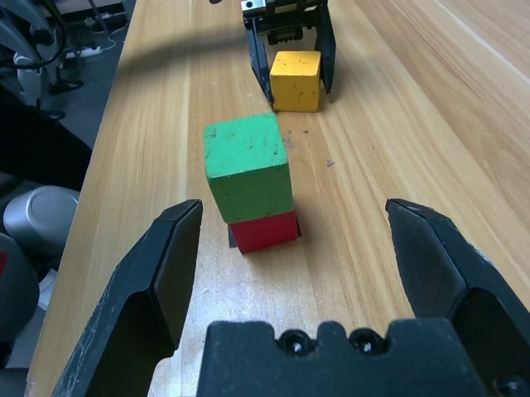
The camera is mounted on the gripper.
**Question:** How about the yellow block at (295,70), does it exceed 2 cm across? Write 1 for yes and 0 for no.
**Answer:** 1

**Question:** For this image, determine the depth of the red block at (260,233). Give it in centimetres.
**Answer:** 20.3

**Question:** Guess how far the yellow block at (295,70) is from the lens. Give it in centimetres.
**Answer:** 27.4

